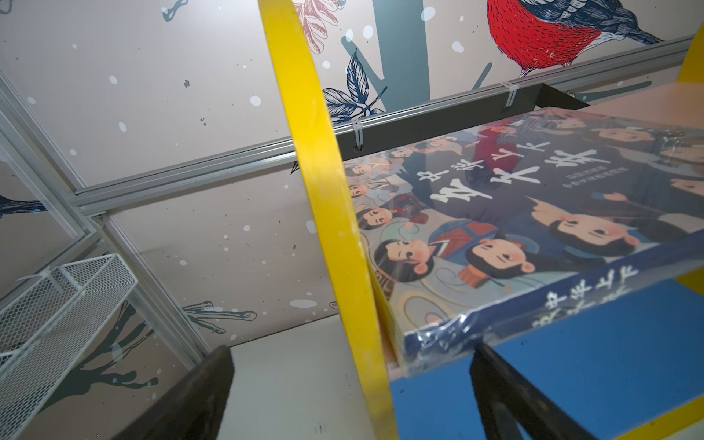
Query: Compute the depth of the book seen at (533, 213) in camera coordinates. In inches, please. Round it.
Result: 5 inches
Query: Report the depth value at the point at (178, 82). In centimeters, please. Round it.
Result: 38 centimeters
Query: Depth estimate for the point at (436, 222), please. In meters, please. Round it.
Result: 0.13 meters
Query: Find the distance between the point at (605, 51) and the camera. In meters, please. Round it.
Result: 0.48 meters
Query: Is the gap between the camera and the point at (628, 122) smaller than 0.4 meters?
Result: yep
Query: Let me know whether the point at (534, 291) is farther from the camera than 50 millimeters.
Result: yep
